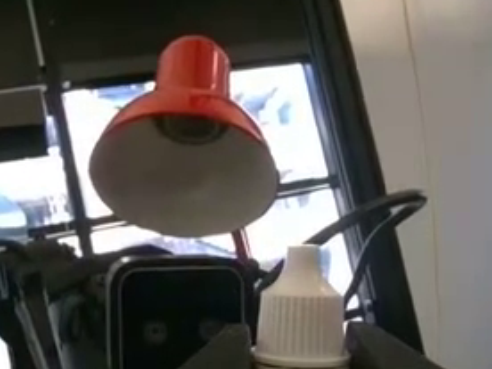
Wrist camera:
Estimate the white cap at [303, 307]'s real width, not how big it looks in the image. Report lengths in centimetres. Leave out the unit.
1.3
distance camera the white cap at [303, 307]
Report lengths in centimetres. Leave out the unit.
9.2
